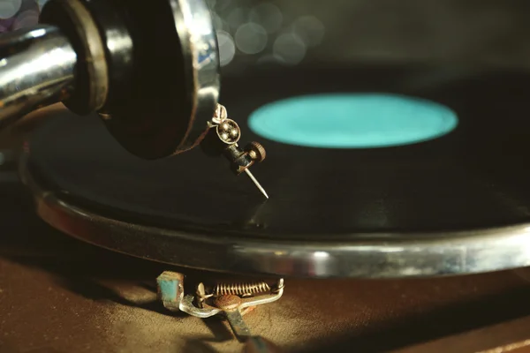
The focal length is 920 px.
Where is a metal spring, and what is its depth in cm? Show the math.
Position in the image: (240, 289)
Edge pixels: (214, 289), (269, 287)
Apparent size = sqrt((269 - 214)**2 + (289 - 287)**2) = 55 px
Actual size ~ 1.8 cm
Depth = focal length * actual size / apparent size = 920 * 1.8 / 55 = 30.1 cm
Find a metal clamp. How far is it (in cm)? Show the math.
Position in the image: (217, 299)
Edge pixels: (158, 294), (277, 299)
Apparent size = sqrt((277 - 158)**2 + (299 - 294)**2) = 119 px
Actual size ~ 3.7 cm
Depth = focal length * actual size / apparent size = 920 * 3.7 / 119 = 28.6 cm
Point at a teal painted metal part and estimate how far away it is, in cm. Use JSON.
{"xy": [170, 287], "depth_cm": 28.4}
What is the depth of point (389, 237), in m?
0.274
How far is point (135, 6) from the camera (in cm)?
27.6
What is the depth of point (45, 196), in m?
0.327
